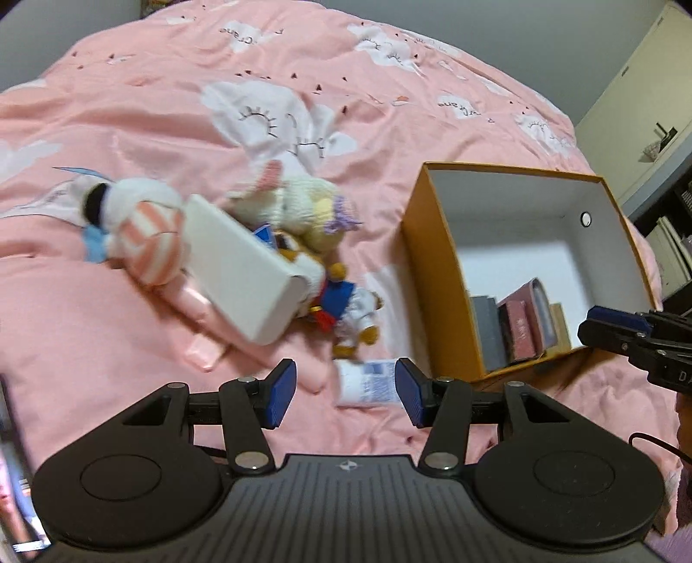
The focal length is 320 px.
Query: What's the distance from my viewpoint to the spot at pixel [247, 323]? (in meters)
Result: Around 0.223 meters.
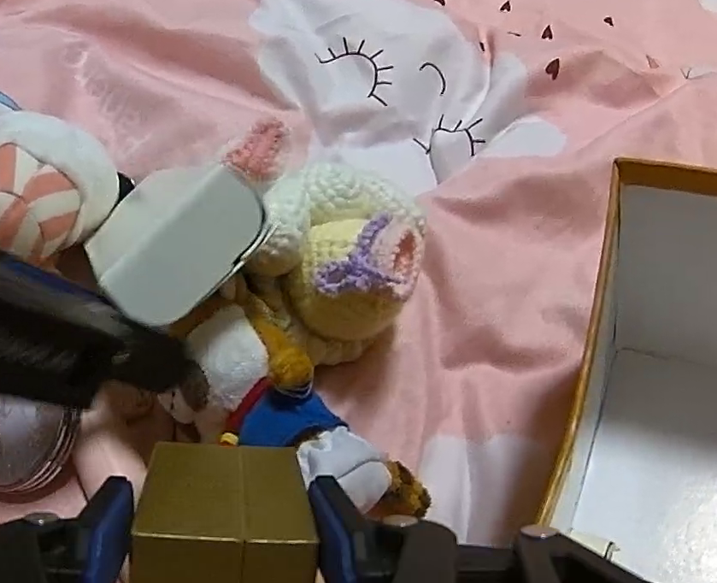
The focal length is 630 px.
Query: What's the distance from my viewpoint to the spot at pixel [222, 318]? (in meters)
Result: Around 0.236 meters.
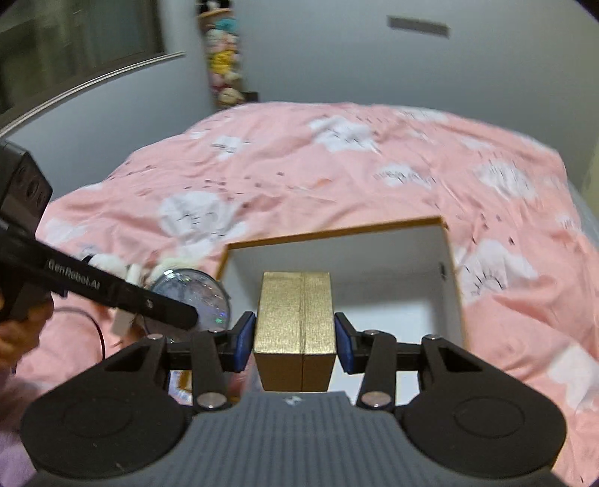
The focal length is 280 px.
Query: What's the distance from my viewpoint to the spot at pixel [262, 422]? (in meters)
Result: Around 0.050 meters.
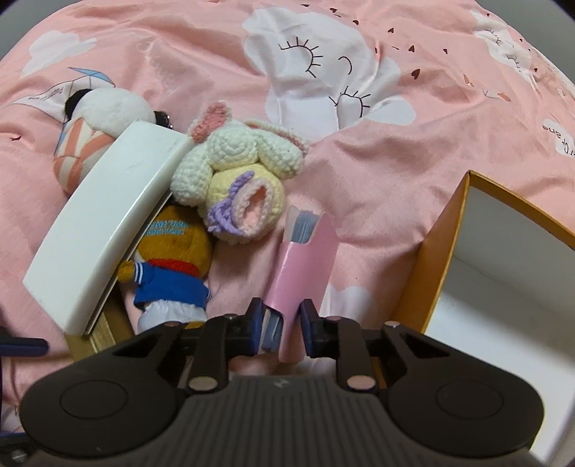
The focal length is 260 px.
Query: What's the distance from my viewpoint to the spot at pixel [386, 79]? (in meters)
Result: Around 0.233 meters.
